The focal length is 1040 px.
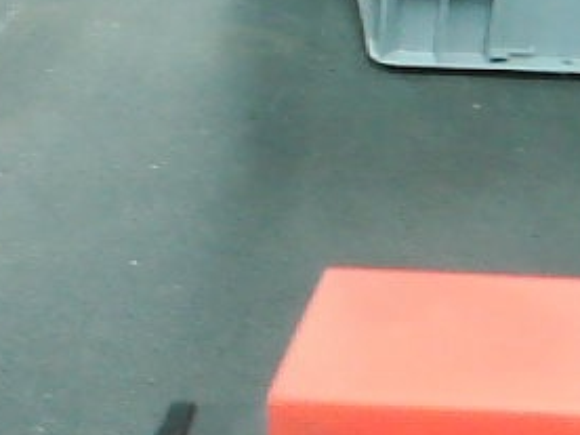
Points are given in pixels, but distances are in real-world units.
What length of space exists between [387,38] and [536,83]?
0.372ft

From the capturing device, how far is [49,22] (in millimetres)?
796

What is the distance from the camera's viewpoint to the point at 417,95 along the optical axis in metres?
0.717

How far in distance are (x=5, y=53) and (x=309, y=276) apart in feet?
1.070

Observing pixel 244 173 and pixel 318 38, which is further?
pixel 318 38

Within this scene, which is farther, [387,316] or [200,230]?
[200,230]

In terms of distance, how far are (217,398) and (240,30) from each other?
409 millimetres

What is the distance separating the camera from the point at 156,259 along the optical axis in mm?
544

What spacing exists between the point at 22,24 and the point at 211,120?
0.199 meters

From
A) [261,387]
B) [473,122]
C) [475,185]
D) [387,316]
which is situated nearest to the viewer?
[387,316]

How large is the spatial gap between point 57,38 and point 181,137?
17.1 centimetres

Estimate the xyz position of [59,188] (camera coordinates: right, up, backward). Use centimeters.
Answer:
(-12.5, 1.7, -60.0)

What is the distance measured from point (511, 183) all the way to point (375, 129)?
0.103m

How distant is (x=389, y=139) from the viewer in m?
0.661

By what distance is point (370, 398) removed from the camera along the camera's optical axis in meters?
0.090

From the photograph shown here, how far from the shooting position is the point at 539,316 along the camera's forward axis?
0.107 m

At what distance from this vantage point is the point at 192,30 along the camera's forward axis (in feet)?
2.614

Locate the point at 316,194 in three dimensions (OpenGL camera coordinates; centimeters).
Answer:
(1.5, 1.3, -60.2)

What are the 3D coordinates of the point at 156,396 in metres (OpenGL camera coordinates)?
(-0.055, -0.076, -0.457)

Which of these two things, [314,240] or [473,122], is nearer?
[314,240]

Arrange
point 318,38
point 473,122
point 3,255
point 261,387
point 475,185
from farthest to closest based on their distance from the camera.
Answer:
point 318,38 > point 473,122 > point 475,185 > point 3,255 > point 261,387

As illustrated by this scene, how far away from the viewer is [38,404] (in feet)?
1.481

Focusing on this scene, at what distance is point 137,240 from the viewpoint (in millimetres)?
558
